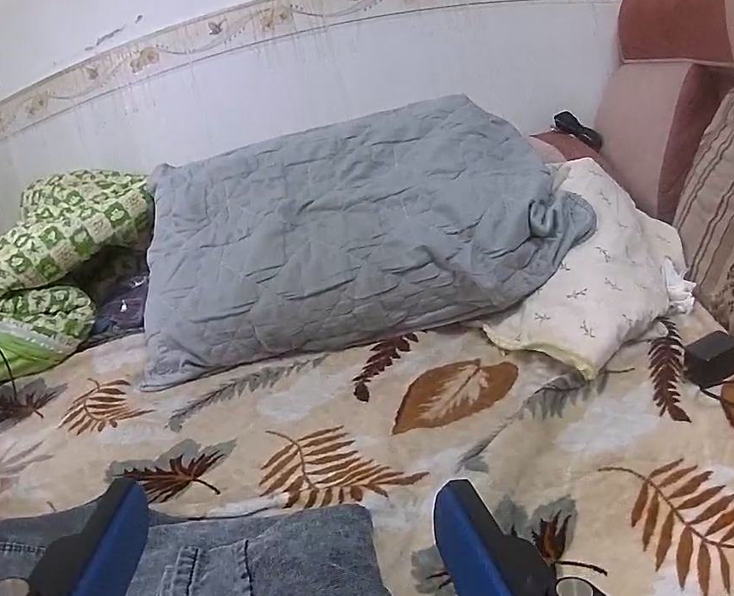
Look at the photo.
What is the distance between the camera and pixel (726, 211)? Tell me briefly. Around 59.8 centimetres.
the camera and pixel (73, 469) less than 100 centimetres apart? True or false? true
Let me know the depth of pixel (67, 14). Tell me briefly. Looks like 94.4 centimetres.
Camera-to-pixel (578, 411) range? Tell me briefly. 49.7 centimetres, roughly.
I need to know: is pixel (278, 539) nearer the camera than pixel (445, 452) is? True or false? true
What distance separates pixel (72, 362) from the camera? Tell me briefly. Maybe 77.9 centimetres.
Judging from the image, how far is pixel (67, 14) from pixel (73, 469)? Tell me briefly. ~102.7 centimetres
